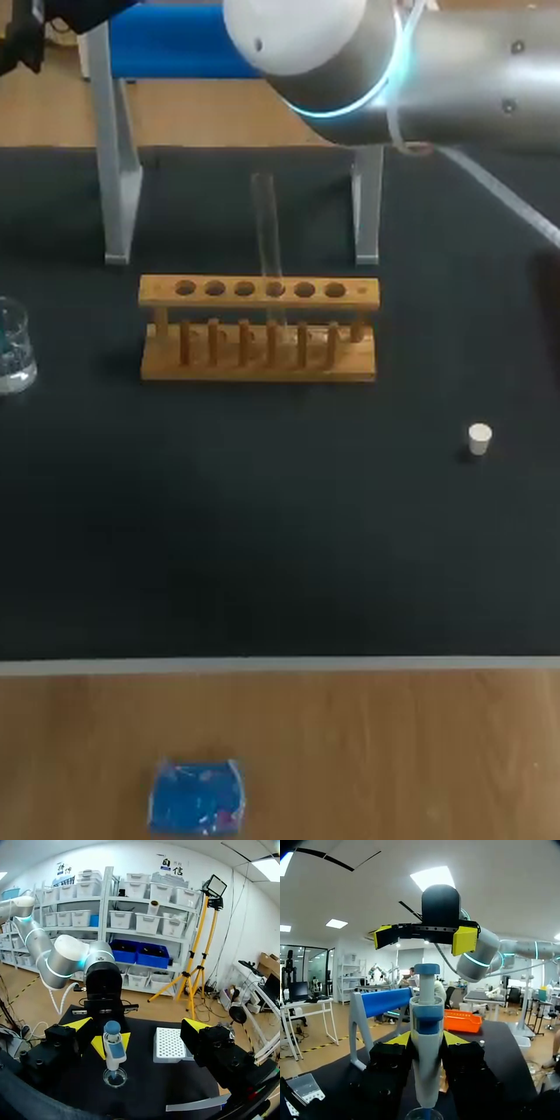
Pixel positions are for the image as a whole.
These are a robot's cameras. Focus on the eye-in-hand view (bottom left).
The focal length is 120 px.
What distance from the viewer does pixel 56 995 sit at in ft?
5.189

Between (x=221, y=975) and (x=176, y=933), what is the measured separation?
1.543 meters

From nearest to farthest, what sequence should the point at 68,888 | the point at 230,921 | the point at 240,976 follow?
the point at 68,888 < the point at 230,921 < the point at 240,976

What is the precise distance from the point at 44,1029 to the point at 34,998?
687 millimetres

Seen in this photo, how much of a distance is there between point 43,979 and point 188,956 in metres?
1.561

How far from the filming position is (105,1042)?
0.131 meters

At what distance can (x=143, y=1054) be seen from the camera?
0.401m

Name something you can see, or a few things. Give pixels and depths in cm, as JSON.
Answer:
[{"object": "pipette", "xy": [113, 1050], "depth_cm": 12.7}]

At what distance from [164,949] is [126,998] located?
0.968m

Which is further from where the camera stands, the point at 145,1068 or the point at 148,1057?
the point at 148,1057

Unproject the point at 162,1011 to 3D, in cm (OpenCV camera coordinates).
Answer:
(32.6, 44.2, 168.6)

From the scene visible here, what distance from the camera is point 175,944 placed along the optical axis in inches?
77.66

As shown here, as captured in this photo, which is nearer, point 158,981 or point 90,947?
point 90,947

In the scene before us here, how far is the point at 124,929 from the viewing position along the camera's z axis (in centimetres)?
144.6

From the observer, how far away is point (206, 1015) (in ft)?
5.522

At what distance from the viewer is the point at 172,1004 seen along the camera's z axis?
1.834m

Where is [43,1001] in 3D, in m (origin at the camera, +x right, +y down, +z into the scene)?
(-1.452, 0.342, 1.415)

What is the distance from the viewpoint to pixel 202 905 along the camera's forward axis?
115.1 cm
